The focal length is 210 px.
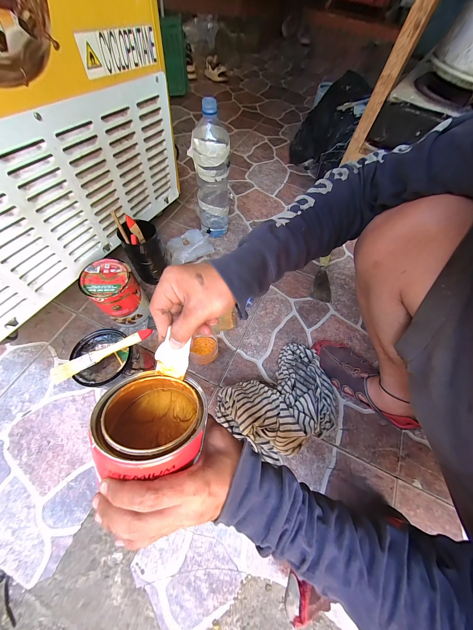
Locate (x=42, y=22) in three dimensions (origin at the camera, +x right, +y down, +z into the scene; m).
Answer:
(-0.243, -0.368, 0.264)

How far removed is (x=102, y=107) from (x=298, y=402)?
2.088ft

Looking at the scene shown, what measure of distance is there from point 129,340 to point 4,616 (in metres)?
0.499

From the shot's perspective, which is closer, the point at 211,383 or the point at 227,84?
the point at 211,383

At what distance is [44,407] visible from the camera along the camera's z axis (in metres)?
0.447

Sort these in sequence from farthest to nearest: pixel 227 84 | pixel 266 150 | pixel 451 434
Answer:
pixel 227 84 > pixel 266 150 > pixel 451 434

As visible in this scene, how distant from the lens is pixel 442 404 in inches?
9.86

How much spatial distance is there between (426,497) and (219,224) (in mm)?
821

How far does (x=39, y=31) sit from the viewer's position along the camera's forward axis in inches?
10.50

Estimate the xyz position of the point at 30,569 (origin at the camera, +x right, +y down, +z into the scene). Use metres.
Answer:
(-0.340, 0.421, 0.347)

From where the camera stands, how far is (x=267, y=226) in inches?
9.04

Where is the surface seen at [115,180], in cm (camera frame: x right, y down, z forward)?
(-25.5, -28.6, 44.6)

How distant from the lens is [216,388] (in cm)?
47.3

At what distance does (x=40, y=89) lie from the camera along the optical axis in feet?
1.402

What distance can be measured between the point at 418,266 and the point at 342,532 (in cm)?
27.0

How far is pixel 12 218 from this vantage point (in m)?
0.326

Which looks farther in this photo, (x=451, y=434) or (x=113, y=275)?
(x=113, y=275)

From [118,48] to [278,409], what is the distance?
666 millimetres

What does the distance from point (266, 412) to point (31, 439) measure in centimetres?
47.2

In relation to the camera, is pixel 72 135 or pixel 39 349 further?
pixel 39 349

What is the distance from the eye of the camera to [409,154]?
22.0cm

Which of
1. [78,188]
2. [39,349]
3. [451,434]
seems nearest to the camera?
[451,434]

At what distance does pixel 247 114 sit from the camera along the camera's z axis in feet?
3.761
